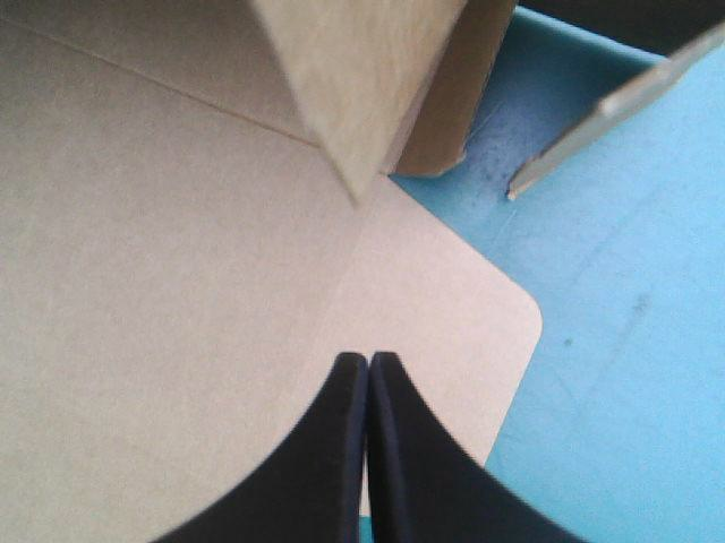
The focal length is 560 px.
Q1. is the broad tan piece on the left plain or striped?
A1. plain

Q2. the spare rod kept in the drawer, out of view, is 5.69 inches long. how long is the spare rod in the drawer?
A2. 5.69 inches

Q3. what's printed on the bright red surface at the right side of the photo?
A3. that surface is blue, not red

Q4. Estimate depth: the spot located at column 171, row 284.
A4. 30.1cm.

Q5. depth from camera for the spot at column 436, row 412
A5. 28.0cm.

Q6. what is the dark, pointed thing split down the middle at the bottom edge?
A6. it looks like the closed fingers of the gripper.

